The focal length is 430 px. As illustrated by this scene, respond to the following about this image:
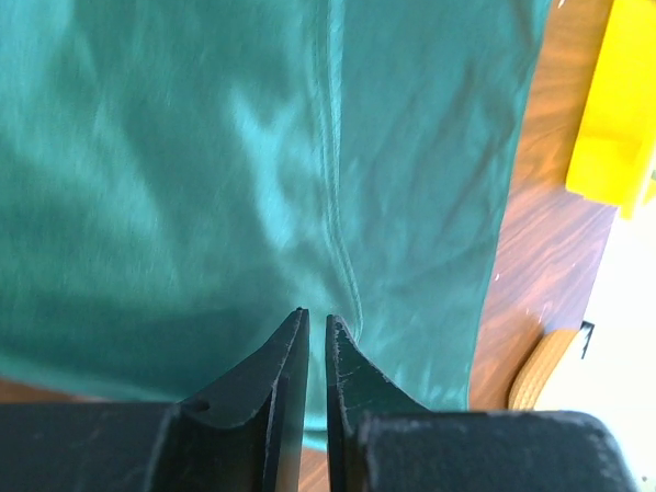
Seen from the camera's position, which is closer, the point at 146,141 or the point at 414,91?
the point at 146,141

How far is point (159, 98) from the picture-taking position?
0.113 meters

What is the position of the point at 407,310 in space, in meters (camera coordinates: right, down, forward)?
(0.046, 0.038, 0.247)

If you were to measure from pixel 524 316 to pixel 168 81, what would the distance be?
1.368 ft

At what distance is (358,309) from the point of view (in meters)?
0.212

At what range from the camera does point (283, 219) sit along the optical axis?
0.517 ft

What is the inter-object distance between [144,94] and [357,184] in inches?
3.71

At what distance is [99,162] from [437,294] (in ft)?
0.688

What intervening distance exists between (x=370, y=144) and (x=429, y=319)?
0.452 ft

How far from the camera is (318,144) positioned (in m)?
0.160

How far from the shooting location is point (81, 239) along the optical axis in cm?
10.9

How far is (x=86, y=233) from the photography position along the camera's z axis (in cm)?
10.9

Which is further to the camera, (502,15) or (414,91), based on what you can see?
(502,15)

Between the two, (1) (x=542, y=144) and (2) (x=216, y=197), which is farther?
(1) (x=542, y=144)

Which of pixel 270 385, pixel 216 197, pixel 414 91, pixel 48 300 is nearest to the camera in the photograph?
pixel 270 385

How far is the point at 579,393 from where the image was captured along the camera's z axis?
0.785 meters

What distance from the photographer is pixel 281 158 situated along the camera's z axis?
0.149 meters

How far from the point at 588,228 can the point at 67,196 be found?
0.548 metres

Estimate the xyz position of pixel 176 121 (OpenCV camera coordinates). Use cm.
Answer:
(-4.2, -3.4, 11.9)

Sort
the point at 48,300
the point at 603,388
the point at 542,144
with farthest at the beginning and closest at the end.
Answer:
1. the point at 603,388
2. the point at 542,144
3. the point at 48,300

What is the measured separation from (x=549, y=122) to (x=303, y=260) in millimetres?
243

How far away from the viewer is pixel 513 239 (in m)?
0.337

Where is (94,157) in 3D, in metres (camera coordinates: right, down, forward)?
(-0.057, -0.022, 0.106)
